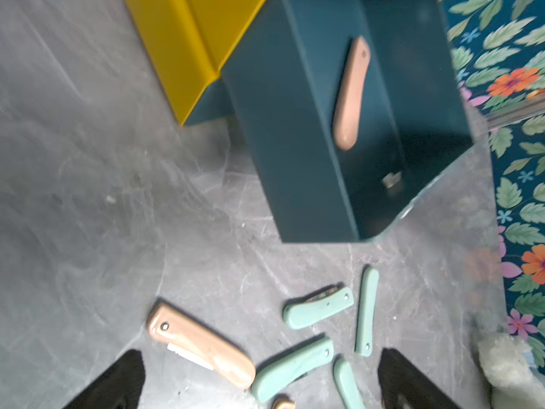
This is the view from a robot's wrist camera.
> Forward gap along the tool axis between gripper tips and the green knife at column 315, row 354?
about 10.7 centimeters
> Estimate how far from the lens the mint-teal knife at column 303, row 314 is.
about 25.3 centimeters
> By how much, and which way, is the green knife at column 315, row 354 off to the side of the gripper?
right: 4.8 centimeters
